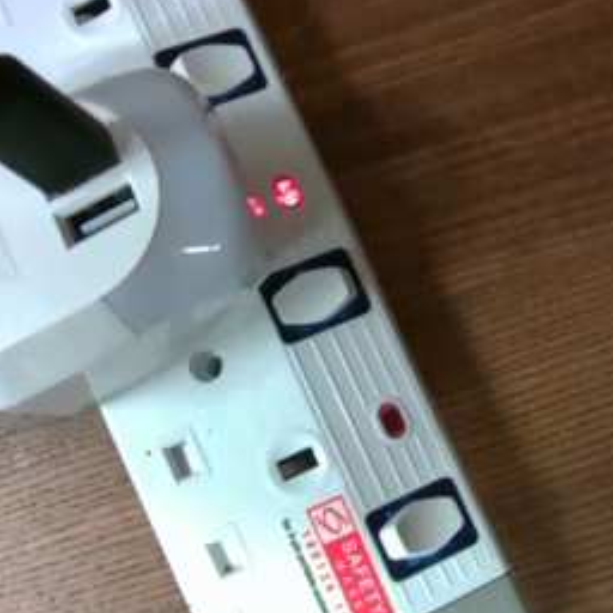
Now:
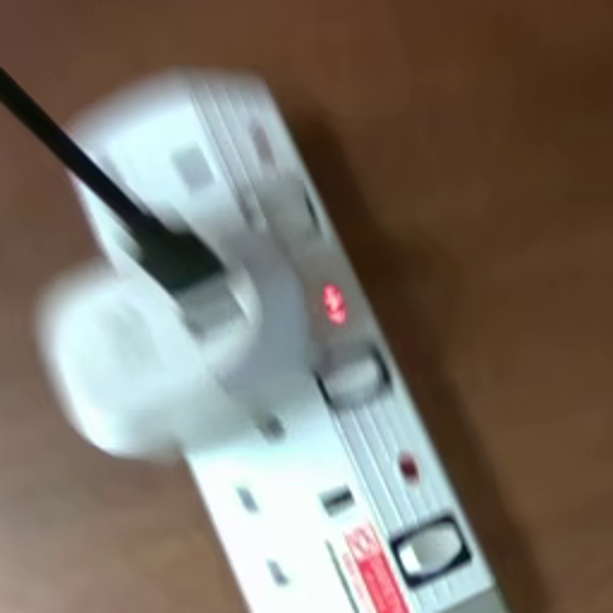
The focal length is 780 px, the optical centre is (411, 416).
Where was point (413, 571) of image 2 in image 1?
[397, 556]
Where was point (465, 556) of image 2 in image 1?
[468, 536]
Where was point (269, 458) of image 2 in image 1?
[203, 406]
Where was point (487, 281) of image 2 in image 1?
[498, 159]
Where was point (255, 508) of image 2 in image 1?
[188, 474]
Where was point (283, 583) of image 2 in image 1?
[229, 571]
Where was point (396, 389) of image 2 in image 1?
[373, 308]
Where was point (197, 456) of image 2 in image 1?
[110, 403]
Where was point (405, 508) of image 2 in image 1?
[387, 473]
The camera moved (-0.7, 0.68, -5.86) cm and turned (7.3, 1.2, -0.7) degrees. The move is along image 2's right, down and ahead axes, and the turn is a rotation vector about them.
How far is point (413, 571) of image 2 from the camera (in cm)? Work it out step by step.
Match in image 1: (397, 556)
Lens distortion: small
Without the rotation = (397, 556) rotated by (-7.3, -1.2, 0.7) degrees = (378, 661)
Shift in y = 661 - 571 = 90 px
Pixels from centre = 661 - 416 = 245 px
Depth = (focal length × move down - pixels from centre × move ahead) / shift = (780 × 0.68 - 245 × (-5.86)) / 90 = (530.4 - (-1435.7)) / 90 = 1966.1 / 90 = 21.8 cm
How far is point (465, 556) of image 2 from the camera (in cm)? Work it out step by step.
Match in image 1: (468, 536)
Lens distortion: small
Without the rotation = (468, 536) rotated by (-7.3, -1.2, 0.7) degrees = (451, 641)
Shift in y = 641 - 556 = 85 px
Pixels from centre = 641 - 416 = 225 px
Depth = (focal length × move down - pixels from centre × move ahead) / shift = (780 × 0.68 - 225 × (-5.86)) / 85 = (530.4 - (-1318.5)) / 85 = 1848.9 / 85 = 21.8 cm
